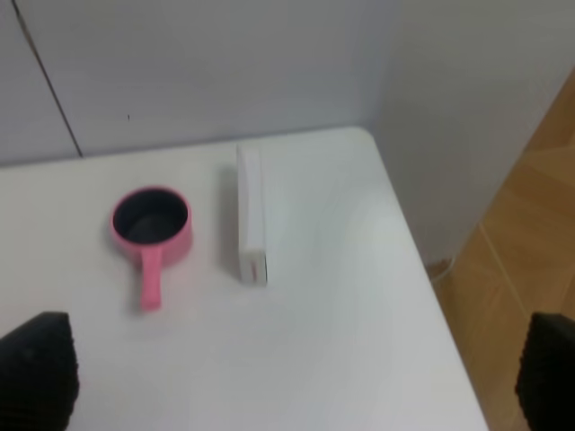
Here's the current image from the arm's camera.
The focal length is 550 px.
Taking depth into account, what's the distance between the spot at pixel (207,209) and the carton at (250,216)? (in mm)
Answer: They're about 116mm apart.
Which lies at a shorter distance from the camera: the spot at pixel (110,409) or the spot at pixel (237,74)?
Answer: It's the spot at pixel (110,409).
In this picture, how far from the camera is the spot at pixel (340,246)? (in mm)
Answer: The depth is 661mm.
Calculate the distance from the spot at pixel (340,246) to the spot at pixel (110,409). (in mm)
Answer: My estimate is 307mm.
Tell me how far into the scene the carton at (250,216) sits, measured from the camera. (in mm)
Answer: Estimated at 585mm.
